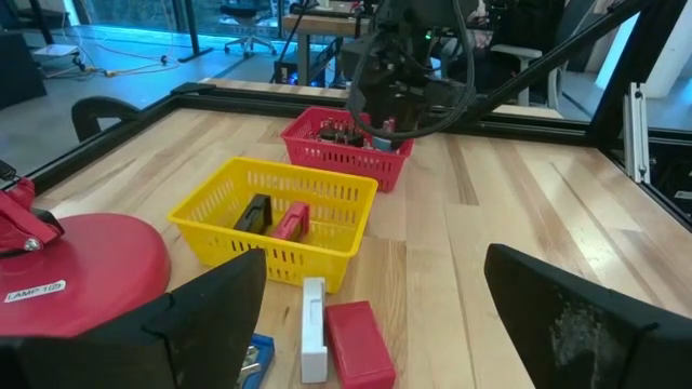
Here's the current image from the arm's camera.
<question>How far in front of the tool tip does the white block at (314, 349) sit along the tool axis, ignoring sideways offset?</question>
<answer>7.0 cm forward.</answer>
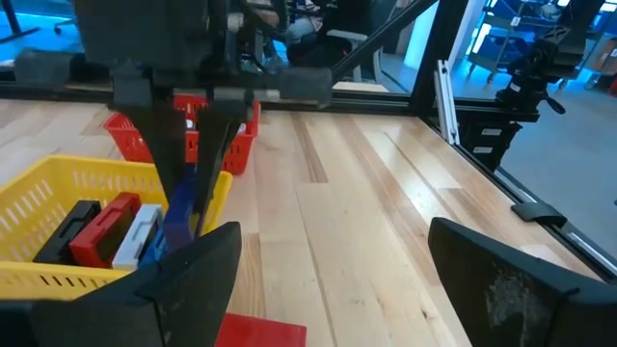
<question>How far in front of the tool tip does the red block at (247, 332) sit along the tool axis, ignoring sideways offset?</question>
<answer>5.5 cm forward.</answer>
